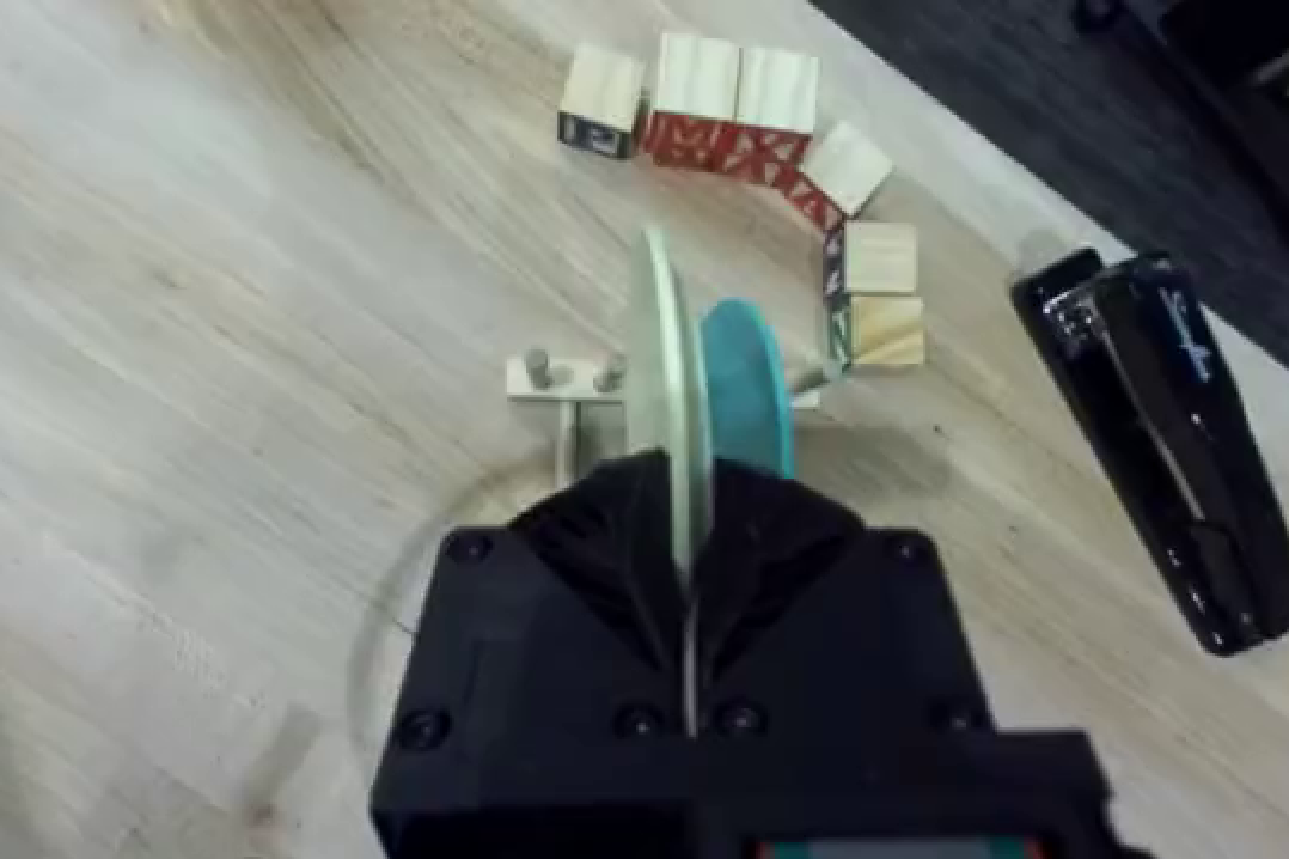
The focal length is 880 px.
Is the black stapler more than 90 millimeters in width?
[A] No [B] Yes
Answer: [A] No
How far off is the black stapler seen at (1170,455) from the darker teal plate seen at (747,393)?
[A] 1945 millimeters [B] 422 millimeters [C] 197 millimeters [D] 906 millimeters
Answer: [C] 197 millimeters
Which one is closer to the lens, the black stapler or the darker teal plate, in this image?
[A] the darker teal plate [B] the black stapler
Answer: [A] the darker teal plate
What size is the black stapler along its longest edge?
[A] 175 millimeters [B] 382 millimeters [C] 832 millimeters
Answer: [A] 175 millimeters
